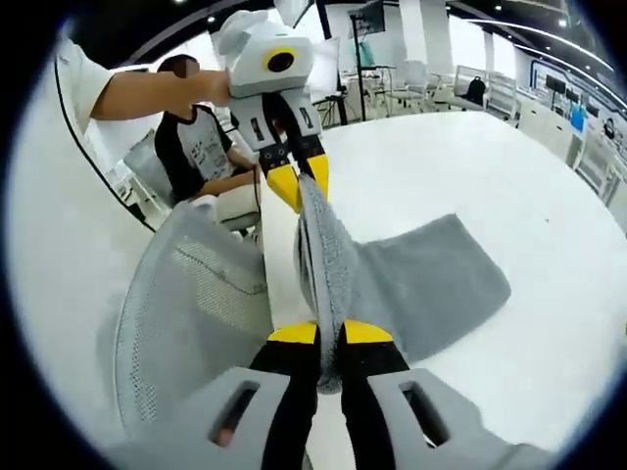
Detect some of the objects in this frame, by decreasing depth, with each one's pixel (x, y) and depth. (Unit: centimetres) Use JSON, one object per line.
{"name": "white office chair", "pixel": [409, 87], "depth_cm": 247.6}
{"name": "white office chair", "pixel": [440, 88], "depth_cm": 233.2}
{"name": "black backpack", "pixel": [476, 89], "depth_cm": 157.8}
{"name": "white office chair", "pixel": [237, 210], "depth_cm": 82.2}

